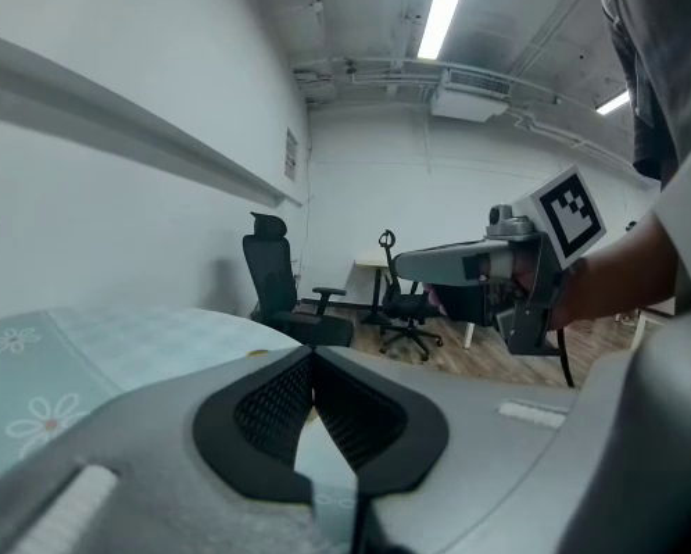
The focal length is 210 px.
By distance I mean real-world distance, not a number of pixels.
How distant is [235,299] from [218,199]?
2.667 ft

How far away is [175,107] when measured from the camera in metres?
0.53

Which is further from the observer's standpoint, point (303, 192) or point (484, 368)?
point (303, 192)

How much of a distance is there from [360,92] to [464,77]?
4.819ft

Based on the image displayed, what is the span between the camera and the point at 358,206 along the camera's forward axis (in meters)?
2.85

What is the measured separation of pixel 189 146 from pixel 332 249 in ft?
7.51

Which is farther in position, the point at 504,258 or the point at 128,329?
the point at 128,329

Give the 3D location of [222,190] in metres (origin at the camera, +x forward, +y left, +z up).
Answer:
(1.217, 0.848, 0.589)

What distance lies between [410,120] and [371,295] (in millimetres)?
2683

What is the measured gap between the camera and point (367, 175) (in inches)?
109.54

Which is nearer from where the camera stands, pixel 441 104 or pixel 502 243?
pixel 502 243

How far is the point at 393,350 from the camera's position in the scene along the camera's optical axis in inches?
80.94

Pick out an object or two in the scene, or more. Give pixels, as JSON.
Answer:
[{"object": "table", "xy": [77, 365]}]

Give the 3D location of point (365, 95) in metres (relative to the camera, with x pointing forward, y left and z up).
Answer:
(2.458, -0.402, 2.670)

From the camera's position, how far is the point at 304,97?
2.35 m

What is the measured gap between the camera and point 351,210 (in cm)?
286.6

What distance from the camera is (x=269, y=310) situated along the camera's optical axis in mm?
1201

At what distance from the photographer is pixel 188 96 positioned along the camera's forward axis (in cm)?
57.0
